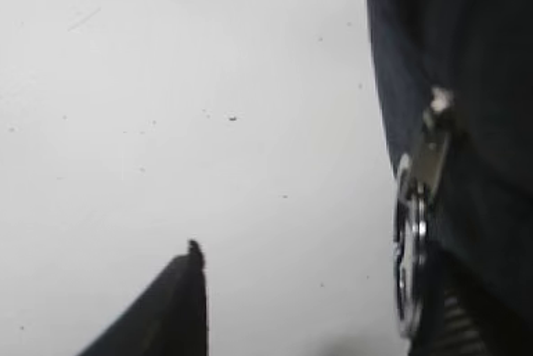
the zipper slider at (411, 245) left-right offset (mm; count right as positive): 17
